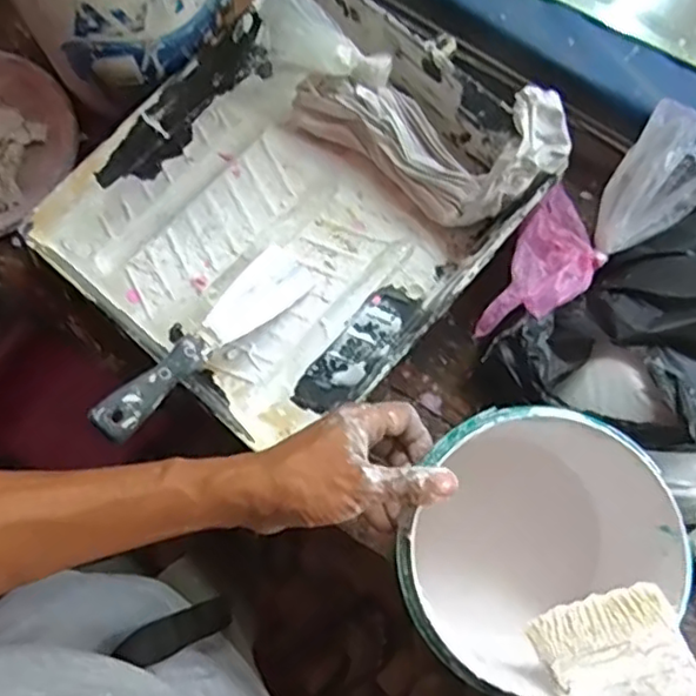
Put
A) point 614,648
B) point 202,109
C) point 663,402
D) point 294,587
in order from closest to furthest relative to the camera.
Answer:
point 614,648 < point 663,402 < point 202,109 < point 294,587

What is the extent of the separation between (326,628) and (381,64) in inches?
37.71

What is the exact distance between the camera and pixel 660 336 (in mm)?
518

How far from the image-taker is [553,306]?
0.540m

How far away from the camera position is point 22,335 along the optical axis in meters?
1.257

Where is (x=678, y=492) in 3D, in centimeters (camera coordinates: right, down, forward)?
(24.2, 10.5, 52.2)

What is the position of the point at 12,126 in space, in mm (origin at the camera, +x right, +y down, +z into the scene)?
(-303, -200, 623)

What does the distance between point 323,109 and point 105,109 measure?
0.194 metres

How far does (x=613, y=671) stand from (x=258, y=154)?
47.2cm

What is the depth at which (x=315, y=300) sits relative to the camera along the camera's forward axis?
0.581 m

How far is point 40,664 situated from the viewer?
356 millimetres

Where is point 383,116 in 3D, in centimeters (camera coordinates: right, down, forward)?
(3.1, -19.9, 60.0)

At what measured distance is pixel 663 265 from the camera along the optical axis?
54.0 centimetres

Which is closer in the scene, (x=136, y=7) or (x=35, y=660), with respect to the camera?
(x=35, y=660)

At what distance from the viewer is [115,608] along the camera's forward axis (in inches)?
18.53

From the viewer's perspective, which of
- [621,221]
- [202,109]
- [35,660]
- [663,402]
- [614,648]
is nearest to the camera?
[35,660]

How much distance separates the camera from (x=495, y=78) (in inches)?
24.14

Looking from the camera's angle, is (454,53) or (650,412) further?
(454,53)

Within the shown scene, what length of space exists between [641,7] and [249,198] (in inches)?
35.48

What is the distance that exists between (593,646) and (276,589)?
918 millimetres

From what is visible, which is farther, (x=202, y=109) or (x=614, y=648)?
(x=202, y=109)

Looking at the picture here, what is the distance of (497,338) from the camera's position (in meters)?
0.556

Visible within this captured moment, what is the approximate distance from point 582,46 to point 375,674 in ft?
3.507
